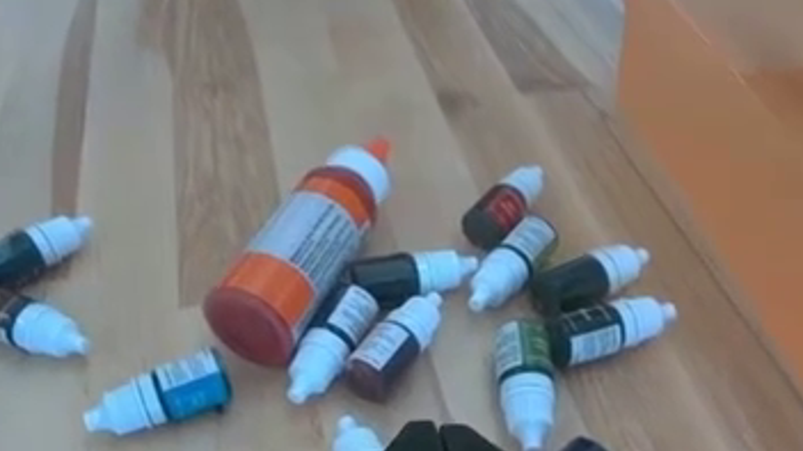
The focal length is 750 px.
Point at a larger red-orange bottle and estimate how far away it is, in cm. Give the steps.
Pixel: (264, 298)
Edges: (269, 220), (344, 268)
Span in pixels = √((344 - 269)² + (268 - 220)²) = 89 px
True span ≈ 3.2 cm
Depth = focal length × true span / span in pixels = 750 × 3.2 / 89 = 27.0 cm
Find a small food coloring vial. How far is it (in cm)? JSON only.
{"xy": [5, 317], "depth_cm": 26.4}
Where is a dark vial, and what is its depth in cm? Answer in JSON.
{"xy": [493, 216], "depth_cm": 29.6}
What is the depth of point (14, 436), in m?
0.251
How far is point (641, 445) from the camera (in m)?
0.246
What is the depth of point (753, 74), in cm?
39.4
